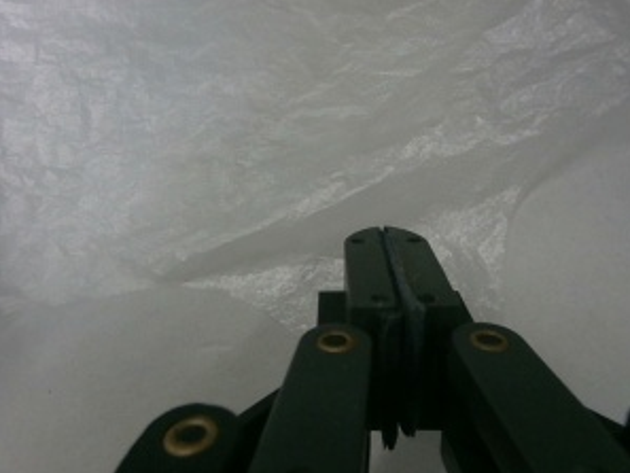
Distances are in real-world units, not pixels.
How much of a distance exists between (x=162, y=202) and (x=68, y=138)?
1.71 inches

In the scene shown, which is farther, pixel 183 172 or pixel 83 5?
pixel 83 5

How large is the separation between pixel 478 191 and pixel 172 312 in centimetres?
8.7

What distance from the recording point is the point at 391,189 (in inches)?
5.04

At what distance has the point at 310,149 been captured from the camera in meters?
0.14

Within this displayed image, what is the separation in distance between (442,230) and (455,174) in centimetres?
1.8

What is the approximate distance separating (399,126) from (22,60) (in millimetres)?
138

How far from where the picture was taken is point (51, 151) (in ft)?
0.49

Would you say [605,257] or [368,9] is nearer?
[605,257]

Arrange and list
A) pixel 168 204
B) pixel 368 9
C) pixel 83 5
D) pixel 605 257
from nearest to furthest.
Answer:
pixel 605 257
pixel 168 204
pixel 368 9
pixel 83 5

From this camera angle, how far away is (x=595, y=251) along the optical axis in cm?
11.2

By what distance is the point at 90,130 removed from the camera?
0.15 meters

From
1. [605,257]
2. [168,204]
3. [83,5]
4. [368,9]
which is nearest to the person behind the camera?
[605,257]

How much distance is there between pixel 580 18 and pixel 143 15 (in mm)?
154

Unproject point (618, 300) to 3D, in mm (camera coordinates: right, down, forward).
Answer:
(74, 15, 106)

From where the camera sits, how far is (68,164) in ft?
0.48

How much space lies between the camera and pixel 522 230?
0.386 ft

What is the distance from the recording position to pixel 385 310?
0.244 ft

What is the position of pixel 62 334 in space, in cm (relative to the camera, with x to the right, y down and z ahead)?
(-6.5, 2.5, 12.2)

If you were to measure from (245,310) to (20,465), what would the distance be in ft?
0.20

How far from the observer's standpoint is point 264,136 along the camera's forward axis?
0.466 ft

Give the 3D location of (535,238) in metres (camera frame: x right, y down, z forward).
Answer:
(0.058, 0.001, 0.116)

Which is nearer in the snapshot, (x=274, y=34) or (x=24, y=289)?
(x=24, y=289)
